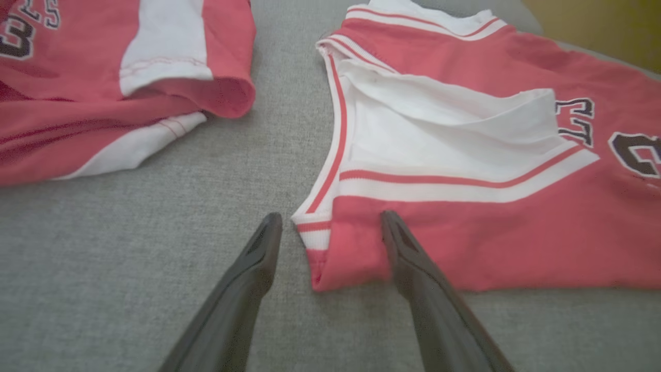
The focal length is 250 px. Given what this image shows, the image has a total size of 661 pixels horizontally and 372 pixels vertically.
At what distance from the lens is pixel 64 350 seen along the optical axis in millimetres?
84

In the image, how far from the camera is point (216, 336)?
0.06 metres

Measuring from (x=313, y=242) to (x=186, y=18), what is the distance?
149mm

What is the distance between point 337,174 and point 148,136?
0.298 ft

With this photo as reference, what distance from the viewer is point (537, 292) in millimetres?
119

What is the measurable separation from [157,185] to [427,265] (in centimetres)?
12.0

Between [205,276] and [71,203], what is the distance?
70mm

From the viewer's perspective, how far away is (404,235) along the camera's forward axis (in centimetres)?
9.2

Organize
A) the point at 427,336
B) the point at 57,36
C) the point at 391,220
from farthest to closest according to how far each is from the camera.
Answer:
the point at 57,36
the point at 391,220
the point at 427,336

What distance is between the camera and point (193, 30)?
0.14 m

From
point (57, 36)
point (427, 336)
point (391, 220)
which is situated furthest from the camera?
point (57, 36)

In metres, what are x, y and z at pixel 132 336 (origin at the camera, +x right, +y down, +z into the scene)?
(-0.073, 0.051, 0.089)

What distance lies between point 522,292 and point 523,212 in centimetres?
4.0

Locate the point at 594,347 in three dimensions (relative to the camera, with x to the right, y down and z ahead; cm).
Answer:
(12.5, 7.1, 11.2)

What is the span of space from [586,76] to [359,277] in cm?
29.2

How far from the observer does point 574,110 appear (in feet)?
0.61

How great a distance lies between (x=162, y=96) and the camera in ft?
0.38

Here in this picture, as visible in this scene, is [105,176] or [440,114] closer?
[105,176]

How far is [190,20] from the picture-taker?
0.14 metres

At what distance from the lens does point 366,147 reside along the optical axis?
13.6 centimetres

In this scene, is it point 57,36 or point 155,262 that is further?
point 57,36

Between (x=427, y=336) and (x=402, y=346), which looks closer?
(x=427, y=336)

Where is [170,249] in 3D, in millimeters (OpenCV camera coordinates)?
(-67, 22, 103)
